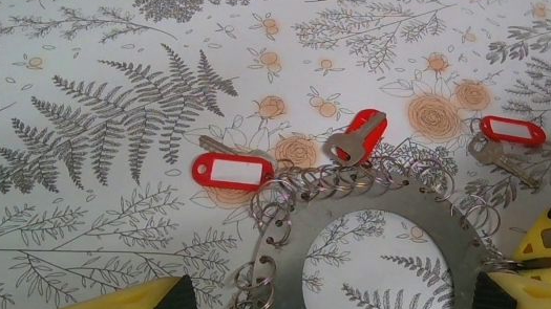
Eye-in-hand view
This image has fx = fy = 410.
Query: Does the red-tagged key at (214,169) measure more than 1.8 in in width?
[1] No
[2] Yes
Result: 1
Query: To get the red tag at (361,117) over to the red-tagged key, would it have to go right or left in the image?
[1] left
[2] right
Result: 1
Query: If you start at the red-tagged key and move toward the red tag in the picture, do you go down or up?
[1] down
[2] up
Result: 2
